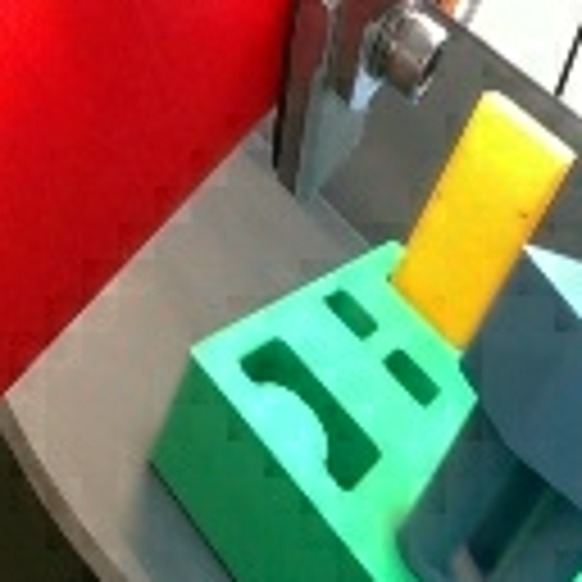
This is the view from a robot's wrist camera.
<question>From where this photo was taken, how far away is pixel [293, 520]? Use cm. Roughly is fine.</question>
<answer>29</answer>
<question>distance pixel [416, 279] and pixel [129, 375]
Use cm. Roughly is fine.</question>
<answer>18</answer>
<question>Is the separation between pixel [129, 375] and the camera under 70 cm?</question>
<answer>Yes.</answer>
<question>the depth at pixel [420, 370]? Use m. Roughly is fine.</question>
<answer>0.40</answer>
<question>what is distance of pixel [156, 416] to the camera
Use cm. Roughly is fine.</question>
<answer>34</answer>
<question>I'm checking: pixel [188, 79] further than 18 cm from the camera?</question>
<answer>No.</answer>
